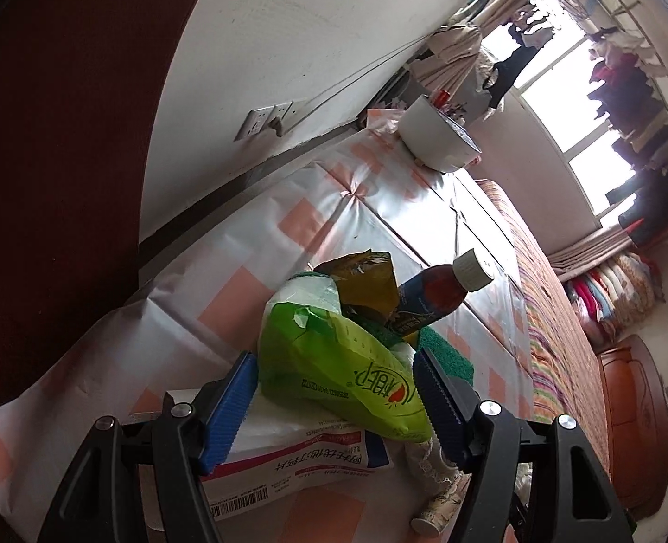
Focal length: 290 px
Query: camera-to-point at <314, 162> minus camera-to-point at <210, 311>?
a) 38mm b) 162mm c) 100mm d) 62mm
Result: b) 162mm
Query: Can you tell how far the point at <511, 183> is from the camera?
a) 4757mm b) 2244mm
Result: b) 2244mm
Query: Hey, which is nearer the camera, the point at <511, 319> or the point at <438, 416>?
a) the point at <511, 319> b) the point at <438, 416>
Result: b) the point at <438, 416>
